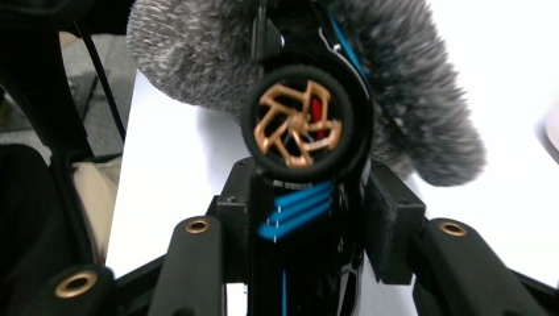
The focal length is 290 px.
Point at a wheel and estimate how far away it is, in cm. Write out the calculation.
Location: (297, 111)
Endpoints: (297, 65), (297, 181)
Size in the image = 181 - 65 = 116 px
Physical size ≈ 2.7 cm
Depth = focal length * physical size / size in the image = 290 * 2.7 / 116 = 6.8 cm
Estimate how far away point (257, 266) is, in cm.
7.2
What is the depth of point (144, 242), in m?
0.168
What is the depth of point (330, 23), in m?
0.074
